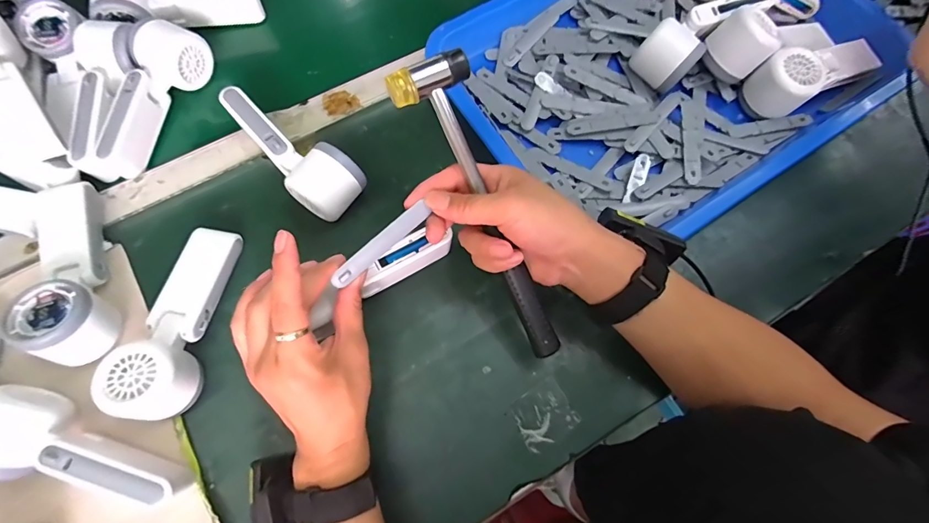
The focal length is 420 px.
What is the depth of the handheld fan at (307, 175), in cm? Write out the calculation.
Opposite edges: (218, 93), (351, 204)
True span ≈ 16.6 cm
Span in pixels = √((351 - 218)² + (204 - 93)²) = 173 px
Distance = focal length · true span / span in pixels = 420 · 16.6 / 173 = 40.3 cm
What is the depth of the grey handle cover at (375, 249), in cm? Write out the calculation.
Opposite edges: (332, 284), (426, 206)
True span ≈ 9.3 cm
Span in pixels = √((426 - 332)² + (284 - 206)²) = 122 px
Distance = focal length · true span / span in pixels = 420 · 9.3 / 122 = 32.0 cm
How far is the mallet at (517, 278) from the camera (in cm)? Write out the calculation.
Opposite edges: (437, 54), (540, 358)
True span ≈ 24.8 cm
Span in pixels = √((540 - 437)² + (358 - 54)²) = 321 px
Distance = focal length · true span / span in pixels = 420 · 24.8 / 321 = 32.4 cm
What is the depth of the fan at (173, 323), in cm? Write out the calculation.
Opposite edges: (241, 236), (112, 416)
True span ≈ 18.7 cm
Span in pixels = √((241 - 112)² + (416 - 236)²) = 221 px
Distance = focal length · true span / span in pixels = 420 · 18.7 / 221 = 35.5 cm
